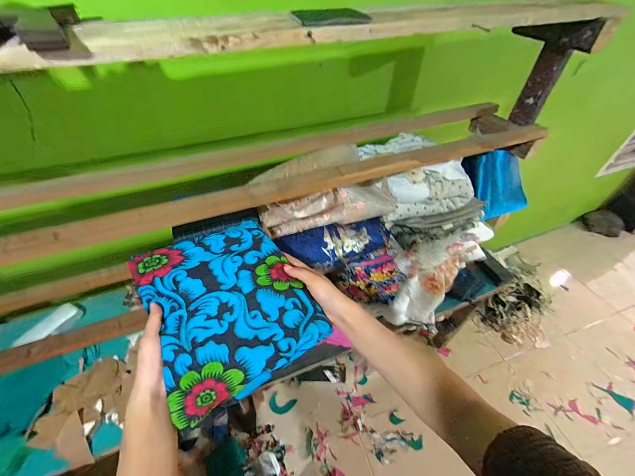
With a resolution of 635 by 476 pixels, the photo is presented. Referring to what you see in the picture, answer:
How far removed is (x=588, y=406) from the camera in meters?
1.121

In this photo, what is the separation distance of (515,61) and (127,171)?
1083 millimetres

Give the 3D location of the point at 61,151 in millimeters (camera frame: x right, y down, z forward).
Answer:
(-620, -211, 662)

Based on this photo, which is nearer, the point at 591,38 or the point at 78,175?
the point at 591,38

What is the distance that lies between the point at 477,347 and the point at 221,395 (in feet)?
4.486

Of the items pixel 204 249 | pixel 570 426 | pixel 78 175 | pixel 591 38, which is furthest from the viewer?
pixel 570 426

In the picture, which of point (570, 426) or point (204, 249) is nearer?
point (204, 249)

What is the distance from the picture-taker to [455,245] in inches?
25.31

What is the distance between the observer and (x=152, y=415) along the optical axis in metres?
0.316

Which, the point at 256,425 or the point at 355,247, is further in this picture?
the point at 256,425

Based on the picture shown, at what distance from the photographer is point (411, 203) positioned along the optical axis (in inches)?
24.25

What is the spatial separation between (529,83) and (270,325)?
84.3cm

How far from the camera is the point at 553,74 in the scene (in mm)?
627

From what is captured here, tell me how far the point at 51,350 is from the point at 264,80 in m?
0.820

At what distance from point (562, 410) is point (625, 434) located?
7.23 inches

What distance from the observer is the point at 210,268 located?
1.363ft

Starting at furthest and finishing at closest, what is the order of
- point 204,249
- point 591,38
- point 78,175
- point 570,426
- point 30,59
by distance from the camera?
1. point 570,426
2. point 78,175
3. point 591,38
4. point 204,249
5. point 30,59

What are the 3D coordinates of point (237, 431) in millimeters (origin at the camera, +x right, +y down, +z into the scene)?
(-318, 776, 1094)

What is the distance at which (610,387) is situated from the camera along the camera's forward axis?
3.866 ft

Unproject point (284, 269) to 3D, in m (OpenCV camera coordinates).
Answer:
(-0.051, 0.049, 0.423)

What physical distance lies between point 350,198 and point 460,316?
90.6 centimetres

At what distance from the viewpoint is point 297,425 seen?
1115mm

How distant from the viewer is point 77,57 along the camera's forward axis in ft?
0.922
